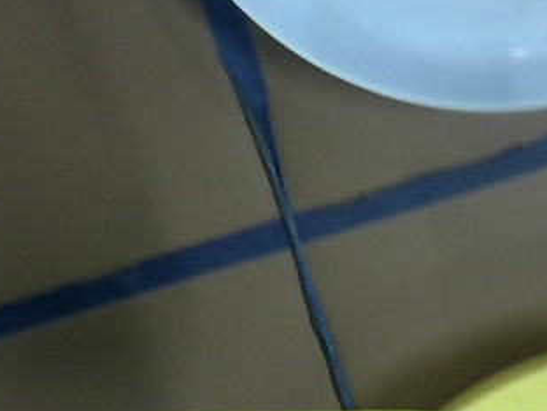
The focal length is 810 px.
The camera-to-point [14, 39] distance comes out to 228 millimetres.
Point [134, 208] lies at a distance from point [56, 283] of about 35 millimetres.
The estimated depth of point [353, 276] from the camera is 250 millimetres.
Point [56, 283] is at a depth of 249 millimetres.
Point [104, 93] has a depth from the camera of 233 millimetres.
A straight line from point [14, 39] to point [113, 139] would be 38 millimetres long.
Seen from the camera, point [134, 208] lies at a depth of 242 millimetres.
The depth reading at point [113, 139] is 236 millimetres.
